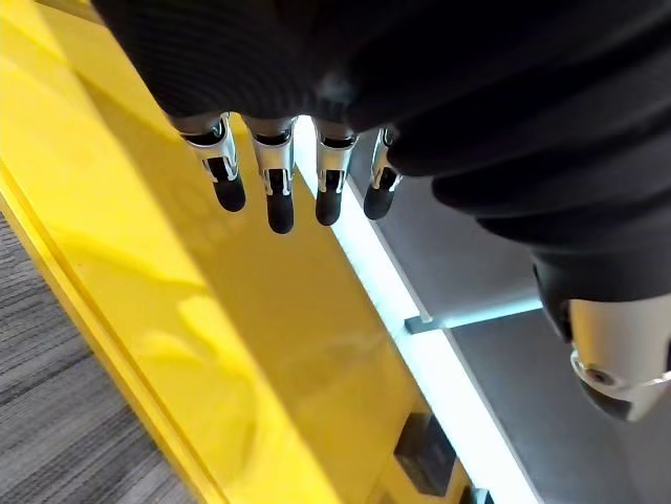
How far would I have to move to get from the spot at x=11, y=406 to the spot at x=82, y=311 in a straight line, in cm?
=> Straight line: 22.9 cm.
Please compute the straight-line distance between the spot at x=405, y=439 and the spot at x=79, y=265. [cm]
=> Straight line: 53.0 cm.
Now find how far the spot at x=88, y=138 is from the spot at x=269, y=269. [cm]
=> Around 26.2 cm, point to point.
